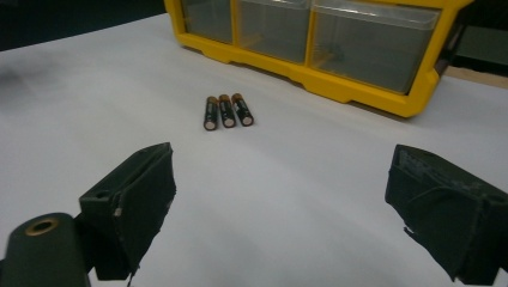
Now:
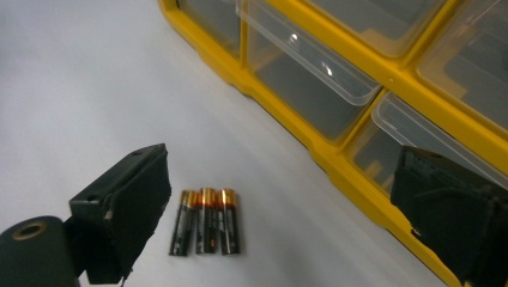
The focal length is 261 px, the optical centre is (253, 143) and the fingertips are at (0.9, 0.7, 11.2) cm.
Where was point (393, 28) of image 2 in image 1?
out of view
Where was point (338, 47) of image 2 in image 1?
out of view
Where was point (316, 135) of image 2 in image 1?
[292, 64]
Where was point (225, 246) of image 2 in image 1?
[243, 121]
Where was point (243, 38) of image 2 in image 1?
[234, 22]
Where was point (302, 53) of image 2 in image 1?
out of view
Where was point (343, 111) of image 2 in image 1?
[300, 28]
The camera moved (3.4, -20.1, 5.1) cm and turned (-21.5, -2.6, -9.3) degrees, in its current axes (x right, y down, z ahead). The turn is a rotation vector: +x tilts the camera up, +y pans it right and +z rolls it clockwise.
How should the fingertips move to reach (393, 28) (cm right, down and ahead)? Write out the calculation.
In image 1: out of view, so can't triangulate
Depth by eye: about 12.3 cm
Right of the camera = (x - centre x) * depth / focal length = (393 - 253) * 12.3 / 261 = 6.6 cm
Down from the camera = (y - centre y) * depth / focal length = (28 - 143) * 12.3 / 261 = -5.4 cm
Offset = (right, down, depth) - fingertips = (6.6, -5.4, 12.3) - (0.9, 0.7, 11.2) = (5.7, -6.1, 1.1) cm
Between the fingers? no
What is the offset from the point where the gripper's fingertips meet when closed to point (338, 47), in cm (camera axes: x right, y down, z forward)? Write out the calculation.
In image 1: out of view, so can't triangulate
Depth by eye: about 14.9 cm
Right of the camera = (x - centre x) * depth / focal length = (338 - 253) * 14.9 / 261 = 4.9 cm
Down from the camera = (y - centre y) * depth / focal length = (47 - 143) * 14.9 / 261 = -5.5 cm
Offset = (right, down, depth) - fingertips = (4.9, -5.5, 14.9) - (0.9, 0.7, 11.2) = (4.0, -6.2, 3.7) cm
Between the fingers? no
